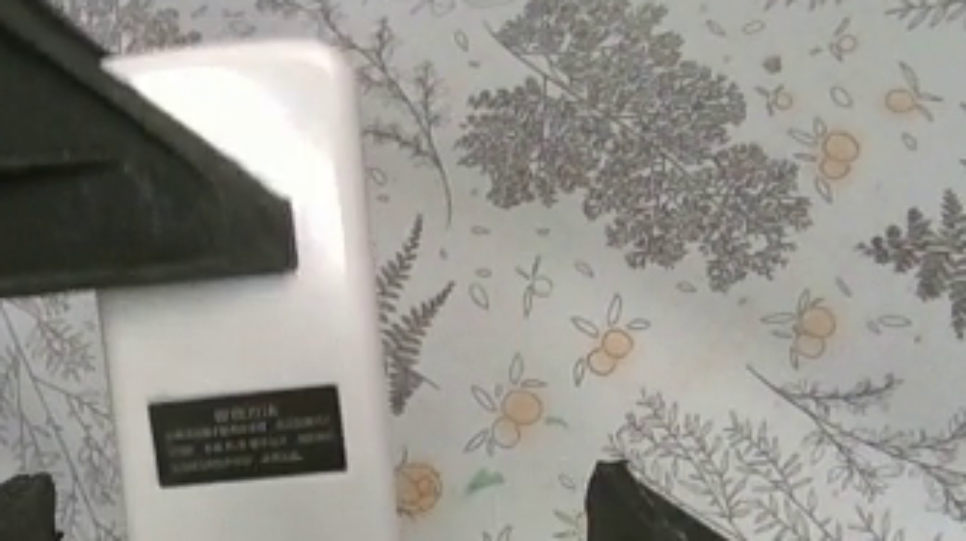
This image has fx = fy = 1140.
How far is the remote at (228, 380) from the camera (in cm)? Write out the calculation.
Actual size ≈ 5.3 cm
Edge pixels: (110, 393), (384, 365)
Apparent size = √((384 - 110)² + (393 - 365)²) = 275 px
Depth = focal length × actual size / apparent size = 1140 × 5.3 / 275 = 22.0 cm
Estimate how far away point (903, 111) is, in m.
0.361
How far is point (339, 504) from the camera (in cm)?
21.8
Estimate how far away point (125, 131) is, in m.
0.202
